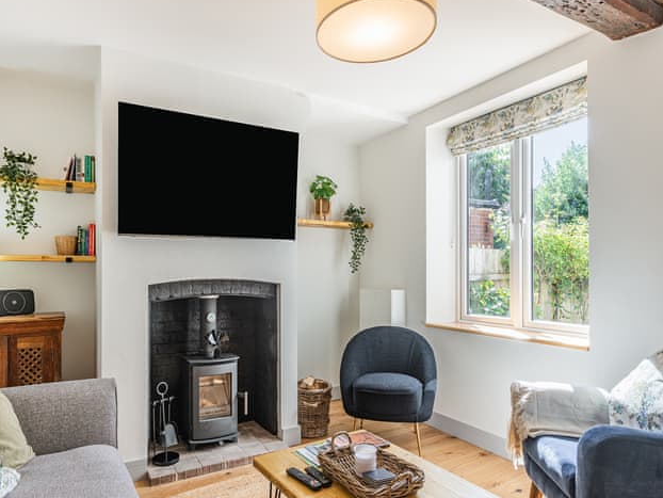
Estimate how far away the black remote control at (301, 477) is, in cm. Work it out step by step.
Opposite edges: (288, 467), (321, 489)
Physical size across the view ≈ 15.0 cm
Size in pixels = sqrt((321 - 288)^2 + (489 - 467)^2) = 40 px
Focal length ≈ 440 px
Distance = focal length * physical size / size in pixels = 440 * 15.0 / 40 = 165.0 cm
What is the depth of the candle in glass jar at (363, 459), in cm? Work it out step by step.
Opposite edges: (361, 443), (361, 475)
Physical size across the view ≈ 12.1 cm
Size in pixels = 475 - 443 = 32 px
Distance = focal length * physical size / size in pixels = 440 * 12.1 / 32 = 166.4 cm
